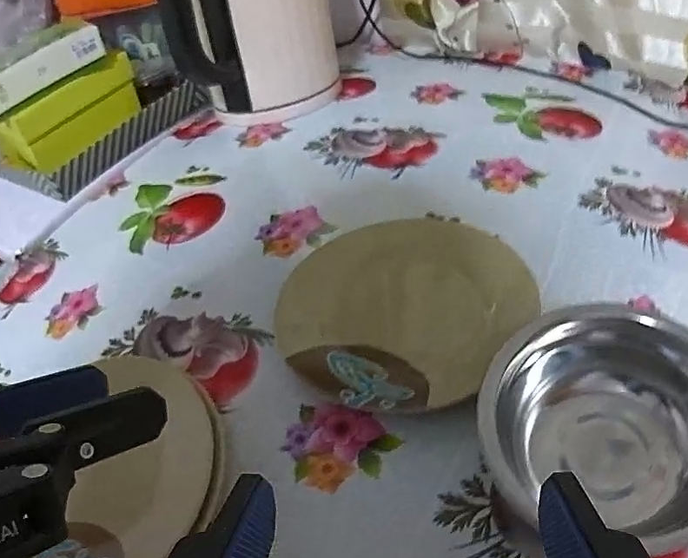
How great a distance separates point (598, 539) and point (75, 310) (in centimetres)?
39.4

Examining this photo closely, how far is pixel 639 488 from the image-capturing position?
0.674 ft

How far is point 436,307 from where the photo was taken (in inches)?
12.04

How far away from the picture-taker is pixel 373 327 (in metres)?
0.30

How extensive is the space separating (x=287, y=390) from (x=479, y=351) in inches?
4.17

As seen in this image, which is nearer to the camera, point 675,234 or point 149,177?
point 675,234

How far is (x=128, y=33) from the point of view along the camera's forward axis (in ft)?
2.12

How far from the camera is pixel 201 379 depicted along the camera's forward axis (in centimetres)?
30.6

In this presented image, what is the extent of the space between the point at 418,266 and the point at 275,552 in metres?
0.19

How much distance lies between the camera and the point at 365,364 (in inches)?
10.89

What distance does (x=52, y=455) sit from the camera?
0.403 ft

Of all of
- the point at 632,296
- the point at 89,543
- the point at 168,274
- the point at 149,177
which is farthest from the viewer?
the point at 149,177

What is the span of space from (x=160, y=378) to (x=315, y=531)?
0.421ft

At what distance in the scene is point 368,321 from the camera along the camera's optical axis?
0.31 meters

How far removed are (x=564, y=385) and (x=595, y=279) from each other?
102 mm

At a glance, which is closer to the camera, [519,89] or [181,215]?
[181,215]

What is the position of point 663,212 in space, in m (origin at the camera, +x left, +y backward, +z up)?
(-0.236, -0.348, 0.057)

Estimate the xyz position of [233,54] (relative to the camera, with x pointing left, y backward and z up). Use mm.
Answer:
(112, -488, 222)

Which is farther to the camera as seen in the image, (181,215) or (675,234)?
(181,215)

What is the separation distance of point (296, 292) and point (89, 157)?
0.35m

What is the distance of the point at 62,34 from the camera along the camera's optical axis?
1.793 feet

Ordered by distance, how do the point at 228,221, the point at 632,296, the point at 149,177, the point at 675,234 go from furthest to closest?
1. the point at 149,177
2. the point at 228,221
3. the point at 675,234
4. the point at 632,296

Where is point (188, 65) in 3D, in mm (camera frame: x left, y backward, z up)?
(143, -445, 195)
